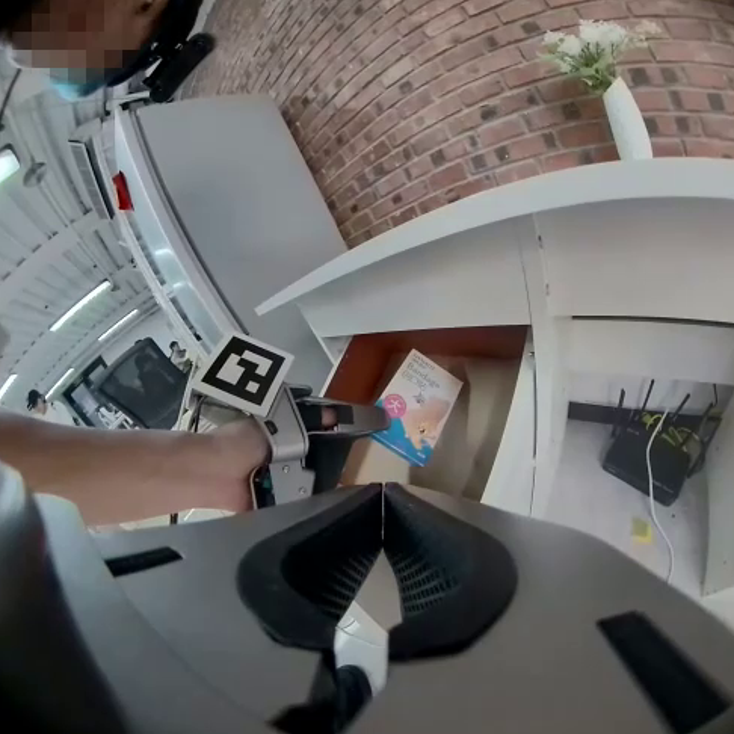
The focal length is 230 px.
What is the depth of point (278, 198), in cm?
58.6
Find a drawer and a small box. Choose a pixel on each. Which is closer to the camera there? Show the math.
Drawer: pixel (484, 357), depth ≈ 31.7 cm
Small box: pixel (420, 396), depth ≈ 28.7 cm
Comparison: 28.7 < 31.7
Closer to the camera: small box
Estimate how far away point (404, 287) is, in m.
0.19
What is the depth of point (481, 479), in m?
0.26
